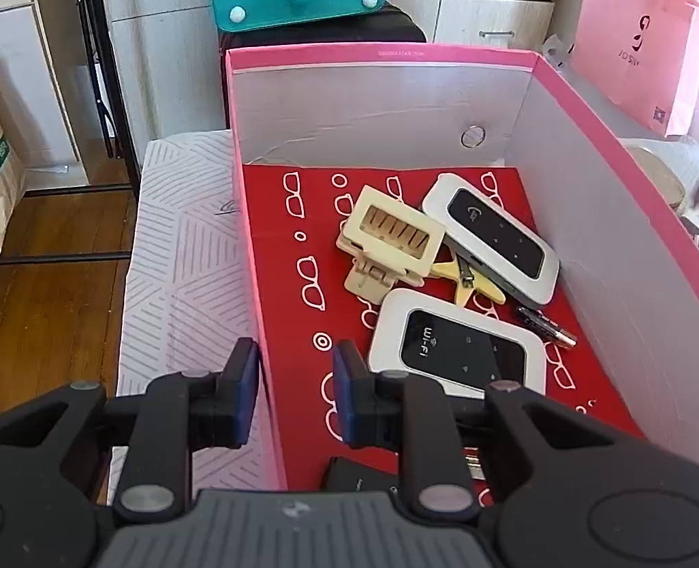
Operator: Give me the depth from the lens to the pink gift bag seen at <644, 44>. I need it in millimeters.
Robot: Estimated at 791 mm.
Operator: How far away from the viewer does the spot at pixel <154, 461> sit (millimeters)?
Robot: Maybe 68 mm.
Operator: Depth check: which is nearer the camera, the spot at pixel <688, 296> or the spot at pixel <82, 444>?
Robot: The spot at pixel <82, 444> is nearer the lens.
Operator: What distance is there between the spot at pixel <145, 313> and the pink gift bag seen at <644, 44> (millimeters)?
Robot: Just about 988 mm.
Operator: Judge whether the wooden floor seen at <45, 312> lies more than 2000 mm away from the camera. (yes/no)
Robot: No
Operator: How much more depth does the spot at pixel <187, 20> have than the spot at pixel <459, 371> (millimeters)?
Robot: 611 mm more distance.
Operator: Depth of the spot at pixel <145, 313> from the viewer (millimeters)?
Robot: I'd say 271 mm.
